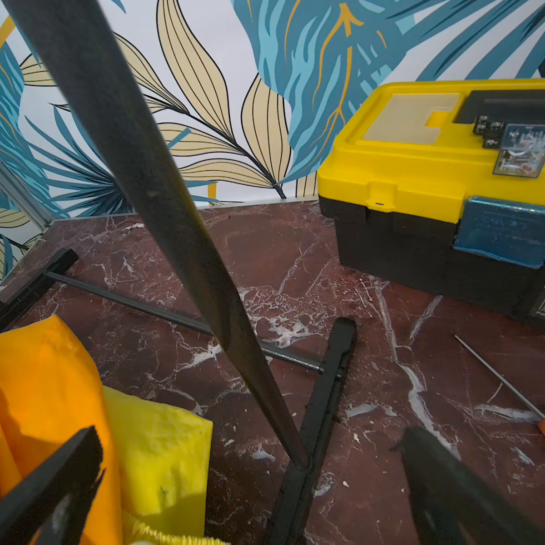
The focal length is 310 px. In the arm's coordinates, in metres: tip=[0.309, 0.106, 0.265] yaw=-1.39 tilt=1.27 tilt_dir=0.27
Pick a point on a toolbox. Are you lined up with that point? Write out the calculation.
Toolbox: pixel (507, 195)
Spot straight below the gripper: below the image
Gap right in the image ≈ 0.192 m
Gap up in the image ≈ 0.182 m
Image right, in the arm's axes = (cos(yaw), sin(yaw)) = (cos(-1.39), sin(-1.39)) = (0.180, -0.984)
Image up, in the arm's axes = (-sin(yaw), cos(yaw)) = (0.984, 0.180)
Move = gap right * image right + gap up * image up = 0.192 * (0.180, -0.984) + 0.182 * (0.984, 0.180) = (0.214, -0.156) m
Goal = tip + move = (0.309, 0.106) + (0.214, -0.156) = (0.523, -0.050) m
Length of the move = sqrt(0.214^2 + (-0.156)^2) = 0.265 m
Lined up (within 0.02 m)? 0.265 >= 0.02, so no
